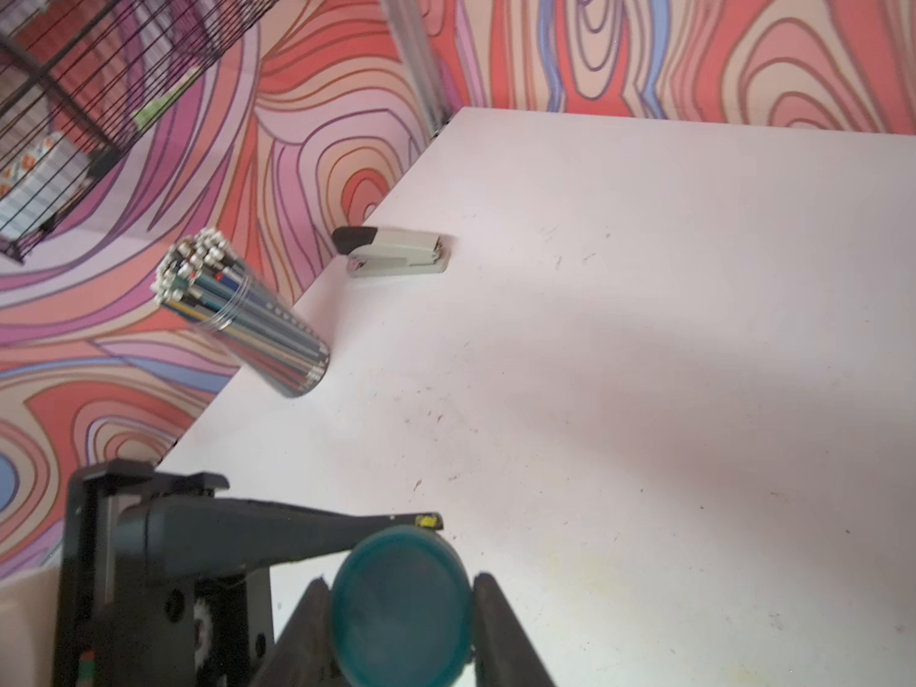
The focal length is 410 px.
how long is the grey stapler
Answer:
I'd guess 14.2cm.
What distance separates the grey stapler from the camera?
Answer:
It's roughly 50.5cm from the lens.
